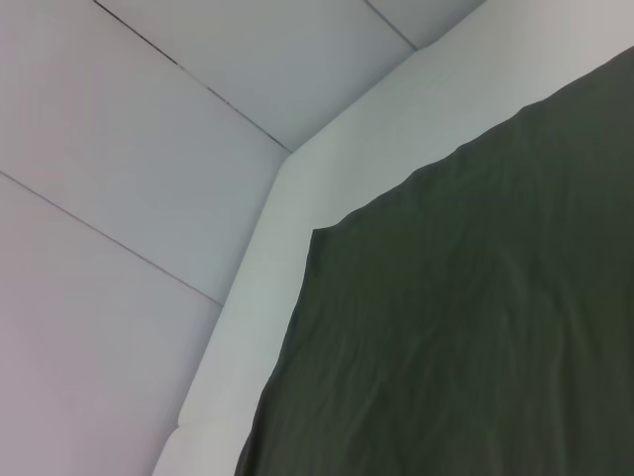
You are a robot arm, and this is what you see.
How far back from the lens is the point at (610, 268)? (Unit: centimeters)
around 41.9 centimeters
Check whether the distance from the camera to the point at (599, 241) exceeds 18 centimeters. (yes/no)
yes
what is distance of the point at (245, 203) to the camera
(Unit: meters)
around 1.141 meters
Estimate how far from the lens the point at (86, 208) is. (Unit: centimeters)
around 95.6 centimeters
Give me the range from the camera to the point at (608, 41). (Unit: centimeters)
around 57.4 centimeters
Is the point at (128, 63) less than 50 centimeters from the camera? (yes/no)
no
